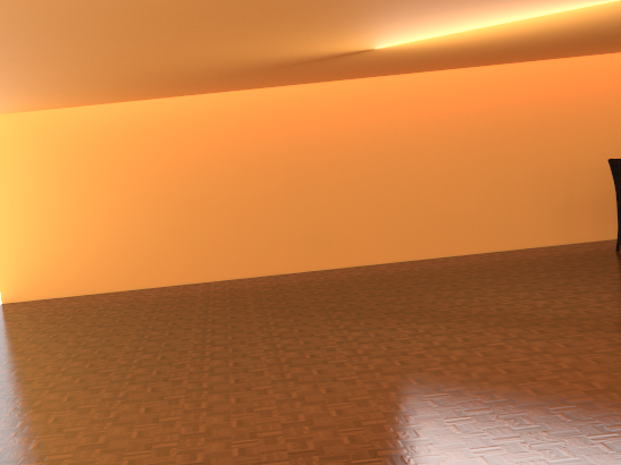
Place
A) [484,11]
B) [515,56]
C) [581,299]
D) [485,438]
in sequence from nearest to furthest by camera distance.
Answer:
1. [485,438]
2. [484,11]
3. [581,299]
4. [515,56]

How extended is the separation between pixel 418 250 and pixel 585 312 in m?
3.61

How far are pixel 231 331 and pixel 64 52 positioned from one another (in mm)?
2285

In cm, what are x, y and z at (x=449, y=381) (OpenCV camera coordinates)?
(63, 68, 461)

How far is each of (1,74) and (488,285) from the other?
12.5 ft

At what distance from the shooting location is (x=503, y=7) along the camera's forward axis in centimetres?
508

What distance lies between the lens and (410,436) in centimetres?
379

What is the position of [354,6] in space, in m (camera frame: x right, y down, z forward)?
(0.19, -0.99, 4.47)

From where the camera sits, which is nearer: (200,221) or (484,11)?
(484,11)

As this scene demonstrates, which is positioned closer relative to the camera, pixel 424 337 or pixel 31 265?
pixel 424 337

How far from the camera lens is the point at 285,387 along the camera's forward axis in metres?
4.79

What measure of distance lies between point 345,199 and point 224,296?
5.90 feet

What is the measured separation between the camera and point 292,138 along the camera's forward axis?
9403 millimetres

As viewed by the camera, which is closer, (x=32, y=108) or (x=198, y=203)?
(x=32, y=108)

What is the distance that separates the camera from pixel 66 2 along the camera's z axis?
3594 mm

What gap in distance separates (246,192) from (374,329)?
3560mm

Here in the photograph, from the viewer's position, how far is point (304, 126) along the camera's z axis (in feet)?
30.9

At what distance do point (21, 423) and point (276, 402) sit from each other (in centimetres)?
118

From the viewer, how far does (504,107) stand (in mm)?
9565

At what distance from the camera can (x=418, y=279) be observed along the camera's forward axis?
26.9ft

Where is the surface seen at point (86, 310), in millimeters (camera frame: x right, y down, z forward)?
(-1855, 645, 8254)

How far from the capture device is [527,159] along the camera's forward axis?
9615 mm

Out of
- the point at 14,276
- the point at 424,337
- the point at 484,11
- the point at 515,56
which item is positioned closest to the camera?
the point at 484,11
